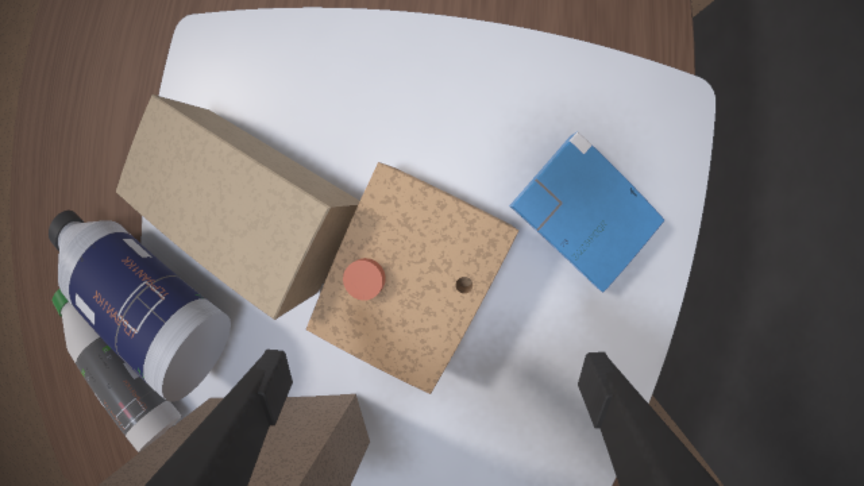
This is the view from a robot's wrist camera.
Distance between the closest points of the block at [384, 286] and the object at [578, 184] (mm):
6
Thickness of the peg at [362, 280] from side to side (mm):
18
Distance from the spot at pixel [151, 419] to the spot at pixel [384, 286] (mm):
203
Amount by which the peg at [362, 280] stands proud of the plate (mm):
6
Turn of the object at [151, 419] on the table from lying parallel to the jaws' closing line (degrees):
48
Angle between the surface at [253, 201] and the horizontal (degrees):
0
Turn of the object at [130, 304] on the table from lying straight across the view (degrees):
30
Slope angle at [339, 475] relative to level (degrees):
90
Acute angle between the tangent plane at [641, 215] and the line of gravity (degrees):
90
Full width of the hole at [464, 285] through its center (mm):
8
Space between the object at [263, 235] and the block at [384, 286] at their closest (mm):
5
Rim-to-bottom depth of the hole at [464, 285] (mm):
14
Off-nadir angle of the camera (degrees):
9
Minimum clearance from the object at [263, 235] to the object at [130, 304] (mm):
34
